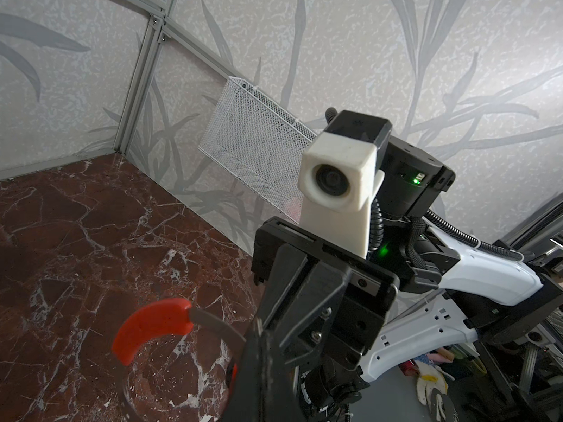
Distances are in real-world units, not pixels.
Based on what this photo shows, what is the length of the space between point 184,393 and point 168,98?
2.205 feet

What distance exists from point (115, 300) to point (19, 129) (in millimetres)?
389

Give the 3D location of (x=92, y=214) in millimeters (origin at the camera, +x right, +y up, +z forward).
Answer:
(-420, -7, 489)

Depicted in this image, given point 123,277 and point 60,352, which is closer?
point 60,352

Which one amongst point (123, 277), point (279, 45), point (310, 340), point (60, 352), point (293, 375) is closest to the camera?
point (310, 340)

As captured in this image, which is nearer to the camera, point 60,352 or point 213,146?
point 60,352

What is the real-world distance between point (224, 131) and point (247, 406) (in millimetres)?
648

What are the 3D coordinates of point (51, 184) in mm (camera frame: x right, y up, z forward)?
(-504, 55, 476)

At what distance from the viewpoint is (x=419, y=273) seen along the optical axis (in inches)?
9.40

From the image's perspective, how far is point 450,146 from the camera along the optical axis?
60.1 centimetres

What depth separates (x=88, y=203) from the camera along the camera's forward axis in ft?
1.640

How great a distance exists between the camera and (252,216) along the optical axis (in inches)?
29.86

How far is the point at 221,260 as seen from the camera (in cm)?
63.8

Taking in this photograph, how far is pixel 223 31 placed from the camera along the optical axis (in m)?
0.579

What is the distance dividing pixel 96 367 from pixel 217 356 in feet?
0.650

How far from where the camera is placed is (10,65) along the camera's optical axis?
0.373 meters

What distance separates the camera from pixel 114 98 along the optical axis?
609mm

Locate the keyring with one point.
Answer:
[214,324]
